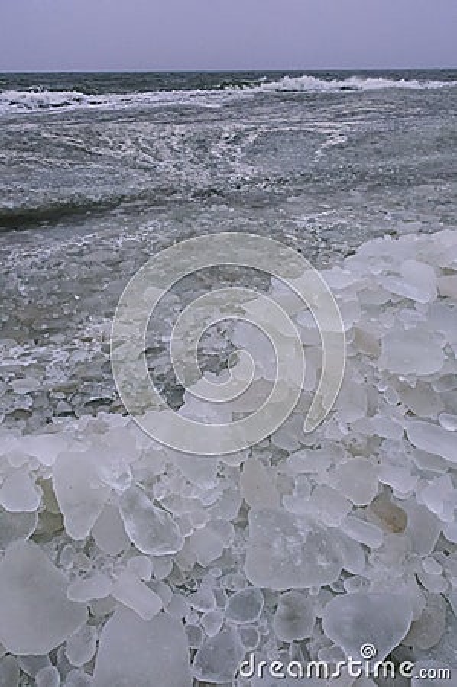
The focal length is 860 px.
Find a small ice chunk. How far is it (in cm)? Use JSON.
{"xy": [289, 551], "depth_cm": 206.0}
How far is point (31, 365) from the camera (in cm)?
294.2
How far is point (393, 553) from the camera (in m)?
2.109
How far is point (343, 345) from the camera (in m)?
2.634
